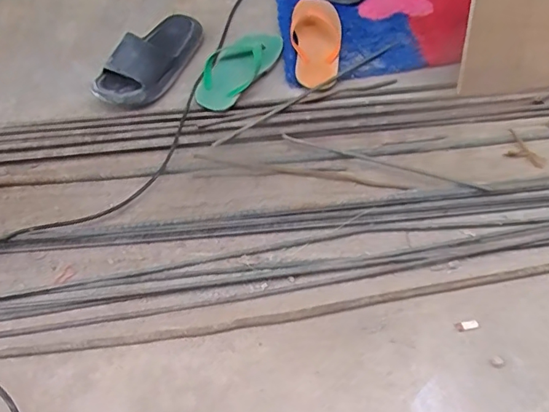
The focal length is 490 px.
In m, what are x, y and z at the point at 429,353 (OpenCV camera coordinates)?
(0.196, 0.186, 0.614)

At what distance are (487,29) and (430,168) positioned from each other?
1.016 feet

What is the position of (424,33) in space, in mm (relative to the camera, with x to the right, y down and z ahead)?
(320, -368, 1039)

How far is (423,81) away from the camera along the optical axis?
97.4 cm

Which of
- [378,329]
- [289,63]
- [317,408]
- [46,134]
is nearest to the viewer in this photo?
[317,408]

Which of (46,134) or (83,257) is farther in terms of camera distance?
(46,134)

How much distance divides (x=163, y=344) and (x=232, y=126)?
0.410 metres

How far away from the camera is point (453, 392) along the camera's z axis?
22.92 inches

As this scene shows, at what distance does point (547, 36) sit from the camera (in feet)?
3.035

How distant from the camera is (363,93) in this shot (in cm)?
93.9

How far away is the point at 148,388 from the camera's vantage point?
0.585m

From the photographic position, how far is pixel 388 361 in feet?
1.991

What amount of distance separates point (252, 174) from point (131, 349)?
1.110ft

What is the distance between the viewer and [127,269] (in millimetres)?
684

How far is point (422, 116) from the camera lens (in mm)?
913

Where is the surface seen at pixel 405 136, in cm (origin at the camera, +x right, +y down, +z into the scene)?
(23.6, -12.4, 87.5)

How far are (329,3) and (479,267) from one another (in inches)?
26.64

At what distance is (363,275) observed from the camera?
26.75 inches

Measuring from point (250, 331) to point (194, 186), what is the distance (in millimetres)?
274

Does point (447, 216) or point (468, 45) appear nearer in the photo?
point (447, 216)

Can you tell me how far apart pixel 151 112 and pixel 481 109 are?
0.623 metres

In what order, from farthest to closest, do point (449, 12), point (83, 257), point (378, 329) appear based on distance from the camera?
point (449, 12)
point (83, 257)
point (378, 329)
